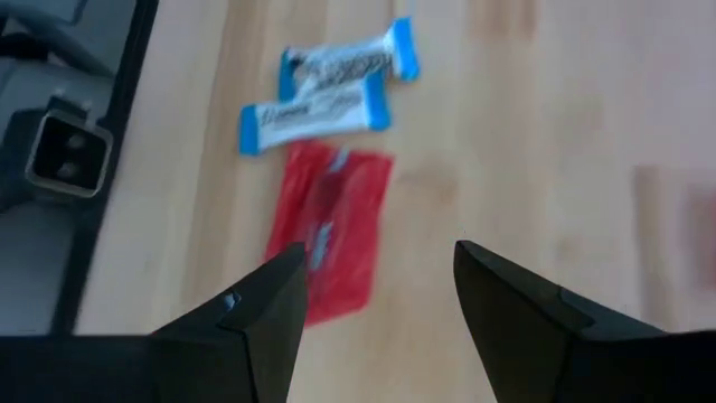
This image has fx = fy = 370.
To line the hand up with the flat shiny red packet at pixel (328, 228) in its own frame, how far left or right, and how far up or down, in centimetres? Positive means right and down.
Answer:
[-2.6, 3.1]
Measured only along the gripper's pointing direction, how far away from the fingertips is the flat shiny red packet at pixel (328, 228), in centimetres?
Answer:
8.9
